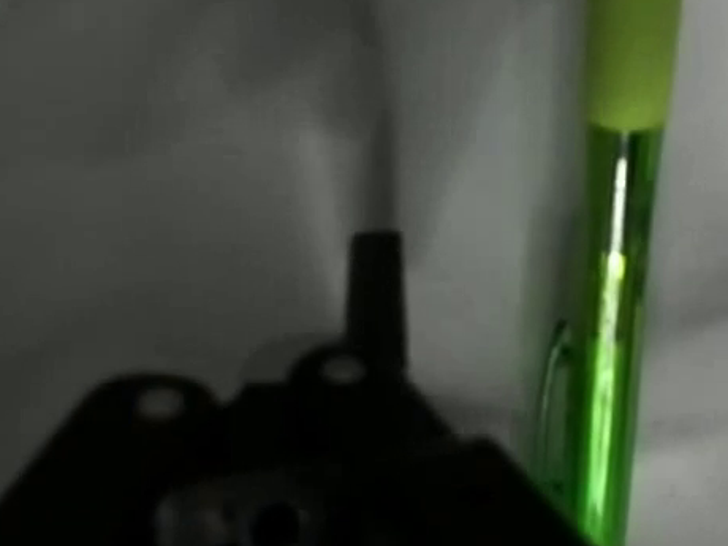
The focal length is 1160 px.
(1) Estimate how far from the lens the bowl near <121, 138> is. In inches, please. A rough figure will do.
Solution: I'd estimate 5 in.
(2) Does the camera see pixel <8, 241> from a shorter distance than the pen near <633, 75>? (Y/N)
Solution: Y
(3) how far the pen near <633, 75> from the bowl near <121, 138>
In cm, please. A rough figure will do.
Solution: That's roughly 6 cm.
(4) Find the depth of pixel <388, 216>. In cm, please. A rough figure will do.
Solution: Estimated at 16 cm.
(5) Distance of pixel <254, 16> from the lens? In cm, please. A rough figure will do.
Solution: Roughly 14 cm.
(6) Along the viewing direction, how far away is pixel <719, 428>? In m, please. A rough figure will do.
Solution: The depth is 0.17 m.
